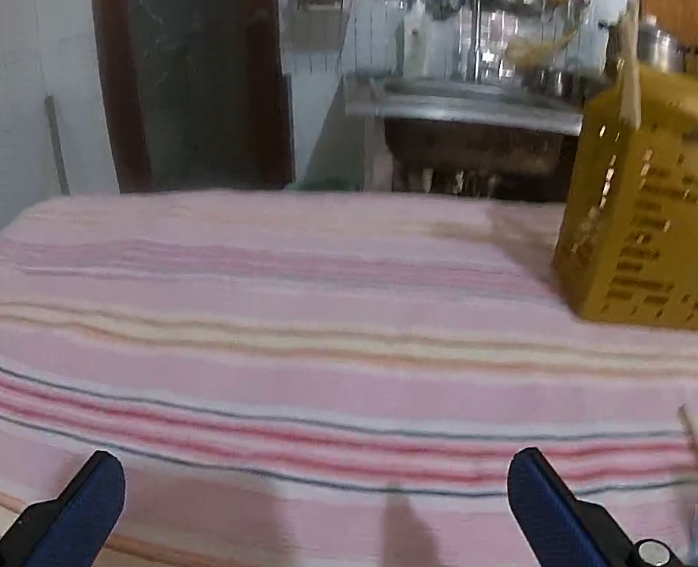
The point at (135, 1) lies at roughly 1244 mm from the camera.
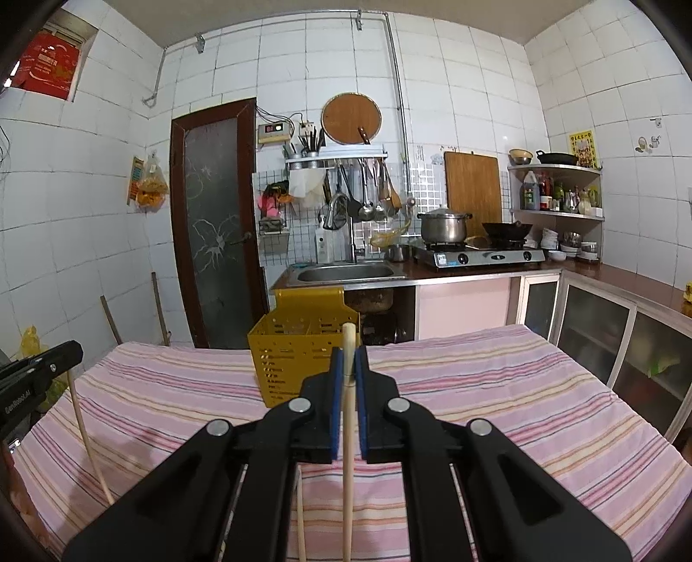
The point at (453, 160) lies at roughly 1521 mm from the camera.
